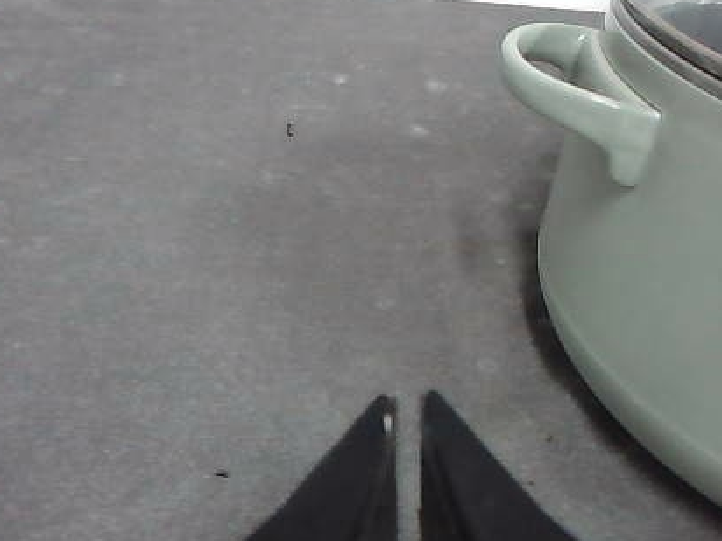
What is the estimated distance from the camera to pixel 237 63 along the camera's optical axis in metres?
0.542

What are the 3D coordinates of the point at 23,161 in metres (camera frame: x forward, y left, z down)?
(0.413, 0.169, -0.055)

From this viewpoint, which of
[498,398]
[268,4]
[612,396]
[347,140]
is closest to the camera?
[612,396]

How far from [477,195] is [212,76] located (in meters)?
0.206

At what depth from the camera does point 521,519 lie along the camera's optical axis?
3.54 inches

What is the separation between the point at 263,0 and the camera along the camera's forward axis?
658 millimetres

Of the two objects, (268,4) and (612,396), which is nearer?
(612,396)

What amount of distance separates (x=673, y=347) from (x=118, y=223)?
252 millimetres

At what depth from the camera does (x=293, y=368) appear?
1.002 feet

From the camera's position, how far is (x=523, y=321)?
1.107 feet

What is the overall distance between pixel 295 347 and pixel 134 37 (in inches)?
13.60

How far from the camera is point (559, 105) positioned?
0.749 feet

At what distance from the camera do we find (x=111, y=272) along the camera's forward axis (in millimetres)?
346

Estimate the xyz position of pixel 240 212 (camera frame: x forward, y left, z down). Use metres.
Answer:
(0.390, 0.058, -0.028)

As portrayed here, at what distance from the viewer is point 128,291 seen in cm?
33.5

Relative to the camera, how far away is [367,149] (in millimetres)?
455

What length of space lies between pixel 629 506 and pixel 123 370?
0.600 feet

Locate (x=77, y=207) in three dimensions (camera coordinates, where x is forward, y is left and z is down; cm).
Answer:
(38.3, 13.2, -3.0)

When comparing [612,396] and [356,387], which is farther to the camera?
[356,387]

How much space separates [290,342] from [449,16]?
442mm

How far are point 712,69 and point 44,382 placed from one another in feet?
0.790

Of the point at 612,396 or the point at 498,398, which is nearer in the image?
the point at 612,396

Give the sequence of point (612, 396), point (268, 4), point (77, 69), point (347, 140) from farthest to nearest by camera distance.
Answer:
point (268, 4), point (77, 69), point (347, 140), point (612, 396)
